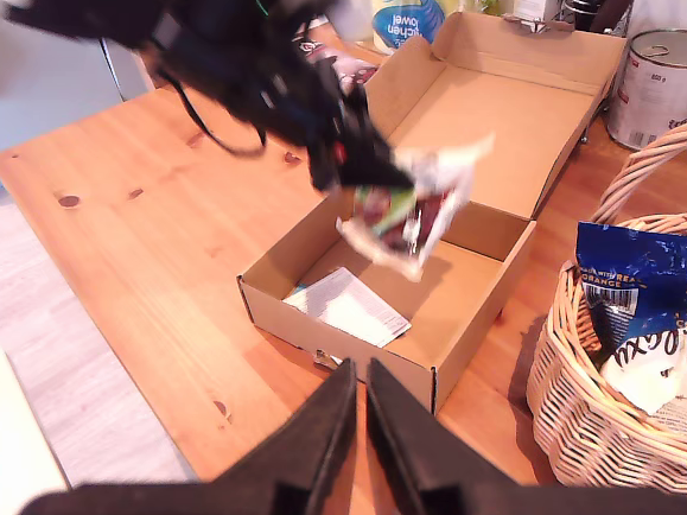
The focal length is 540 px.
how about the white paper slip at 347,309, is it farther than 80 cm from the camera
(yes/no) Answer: no
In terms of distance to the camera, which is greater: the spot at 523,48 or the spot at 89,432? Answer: The spot at 89,432 sits farther back.
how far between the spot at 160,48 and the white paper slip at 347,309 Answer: 28.6 cm or so.
